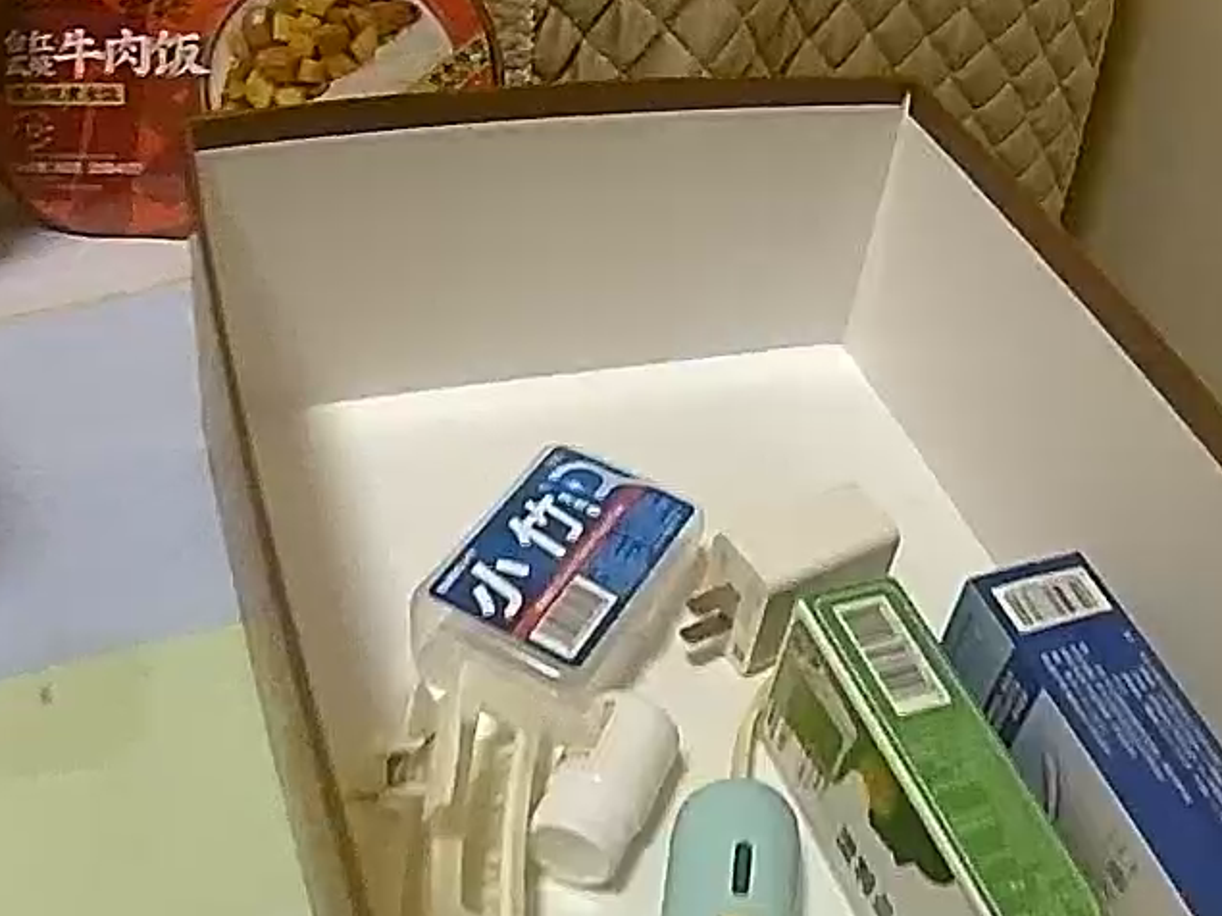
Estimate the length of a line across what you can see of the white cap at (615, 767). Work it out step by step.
Real size ≈ 5.3 cm
Edge pixels: (561, 878), (650, 699)
Size in pixels = √((650 − 561)² + (878 − 699)²) = 200 px
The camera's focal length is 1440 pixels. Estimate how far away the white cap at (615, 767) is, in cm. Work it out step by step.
Depth = focal length × real size / size in pixels = 1440 × 5.3 / 200 = 38.2 cm
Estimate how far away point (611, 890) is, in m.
0.370
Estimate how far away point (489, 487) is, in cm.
46.3
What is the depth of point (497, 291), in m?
0.465
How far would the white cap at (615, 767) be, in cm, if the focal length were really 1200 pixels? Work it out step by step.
Depth = focal length × real size / size in pixels = 1200 × 5.3 / 200 = 31.8 cm
